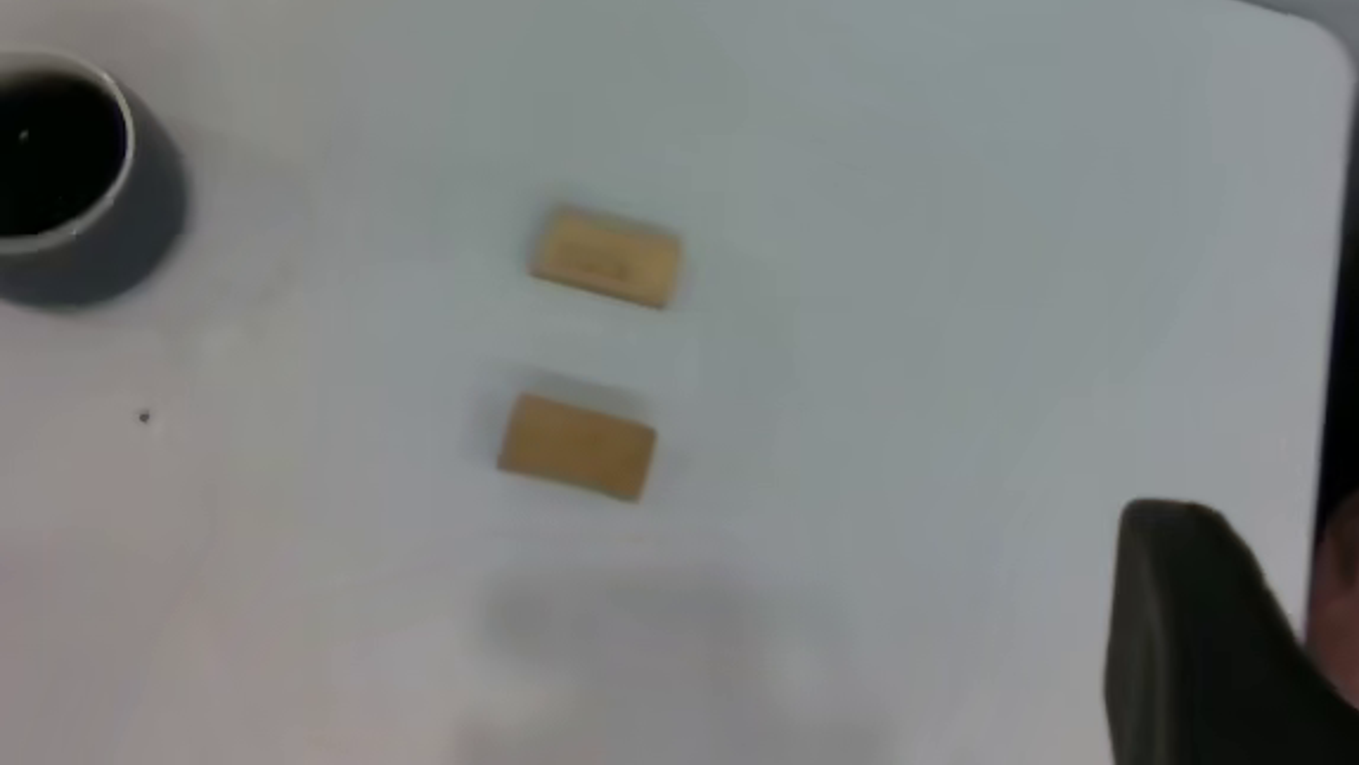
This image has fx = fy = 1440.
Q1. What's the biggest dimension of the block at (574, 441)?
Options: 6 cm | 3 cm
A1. 6 cm

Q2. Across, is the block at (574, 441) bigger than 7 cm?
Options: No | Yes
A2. No

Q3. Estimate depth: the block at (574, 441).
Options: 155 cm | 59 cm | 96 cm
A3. 59 cm

